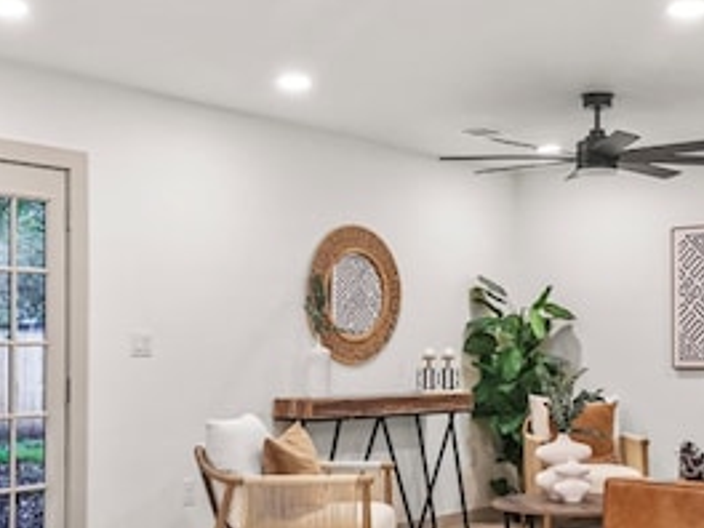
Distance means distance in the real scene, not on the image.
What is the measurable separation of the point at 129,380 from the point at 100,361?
19 cm

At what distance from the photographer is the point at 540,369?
285 inches

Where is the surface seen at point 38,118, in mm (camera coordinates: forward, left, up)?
(5286, 1372, 642)

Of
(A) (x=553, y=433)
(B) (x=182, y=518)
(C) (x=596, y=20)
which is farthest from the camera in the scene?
(A) (x=553, y=433)

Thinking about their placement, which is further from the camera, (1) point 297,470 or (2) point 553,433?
(2) point 553,433

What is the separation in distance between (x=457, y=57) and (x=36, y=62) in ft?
6.04

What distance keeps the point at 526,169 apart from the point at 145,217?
112 inches

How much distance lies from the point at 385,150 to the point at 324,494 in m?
2.77

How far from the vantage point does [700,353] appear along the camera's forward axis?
6927 mm

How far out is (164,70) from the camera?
17.4 ft

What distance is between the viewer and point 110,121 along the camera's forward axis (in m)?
5.57

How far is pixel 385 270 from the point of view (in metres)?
6.96

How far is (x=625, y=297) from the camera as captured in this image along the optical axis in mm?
7355

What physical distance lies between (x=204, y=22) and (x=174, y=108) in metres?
1.43

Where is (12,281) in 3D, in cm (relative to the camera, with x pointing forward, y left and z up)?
(517, 146, -8)

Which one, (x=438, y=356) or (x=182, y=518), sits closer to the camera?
(x=182, y=518)

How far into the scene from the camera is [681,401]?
703 cm

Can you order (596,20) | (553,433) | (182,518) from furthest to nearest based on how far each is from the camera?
(553,433) → (182,518) → (596,20)

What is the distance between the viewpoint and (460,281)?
752cm

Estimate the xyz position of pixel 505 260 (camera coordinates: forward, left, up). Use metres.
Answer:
(7.89, -1.07, 0.03)

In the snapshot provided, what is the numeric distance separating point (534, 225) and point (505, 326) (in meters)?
0.89

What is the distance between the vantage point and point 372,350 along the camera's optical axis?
6.85 metres

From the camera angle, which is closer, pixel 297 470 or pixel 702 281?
pixel 297 470
